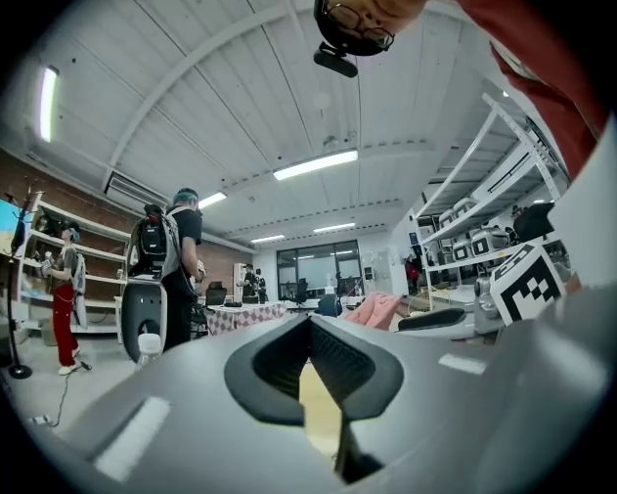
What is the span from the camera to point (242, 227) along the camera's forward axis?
4.447 m

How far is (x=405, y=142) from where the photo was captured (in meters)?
1.740

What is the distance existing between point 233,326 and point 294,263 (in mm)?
4208

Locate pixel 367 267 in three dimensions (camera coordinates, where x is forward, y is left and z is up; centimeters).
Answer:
(489.3, -202.9, -71.6)

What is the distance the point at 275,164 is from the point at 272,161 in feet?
0.255

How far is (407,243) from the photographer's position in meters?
4.745

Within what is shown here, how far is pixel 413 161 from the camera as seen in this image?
2.131 metres

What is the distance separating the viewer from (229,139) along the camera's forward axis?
153.3cm

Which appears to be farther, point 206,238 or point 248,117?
point 206,238

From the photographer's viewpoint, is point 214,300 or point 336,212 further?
point 336,212

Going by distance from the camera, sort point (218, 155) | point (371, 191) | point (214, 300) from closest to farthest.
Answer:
point (218, 155) < point (214, 300) < point (371, 191)

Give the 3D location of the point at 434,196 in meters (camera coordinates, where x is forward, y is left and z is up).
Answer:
(1.441, -1.555, 0.614)

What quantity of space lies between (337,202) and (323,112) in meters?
2.328

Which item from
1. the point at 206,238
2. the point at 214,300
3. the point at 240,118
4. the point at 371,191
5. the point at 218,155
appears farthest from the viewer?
the point at 206,238

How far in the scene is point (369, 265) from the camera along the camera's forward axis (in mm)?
4895

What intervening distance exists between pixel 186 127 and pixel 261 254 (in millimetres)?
4754

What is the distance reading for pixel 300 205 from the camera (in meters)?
3.530

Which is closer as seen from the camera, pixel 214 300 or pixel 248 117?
pixel 248 117

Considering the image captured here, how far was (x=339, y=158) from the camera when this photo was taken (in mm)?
1708

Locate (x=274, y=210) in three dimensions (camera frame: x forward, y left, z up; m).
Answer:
(3.641, 0.875, 0.929)

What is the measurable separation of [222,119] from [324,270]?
191.12 inches

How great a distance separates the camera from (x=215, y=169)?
78.67 inches

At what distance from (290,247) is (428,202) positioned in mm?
4528
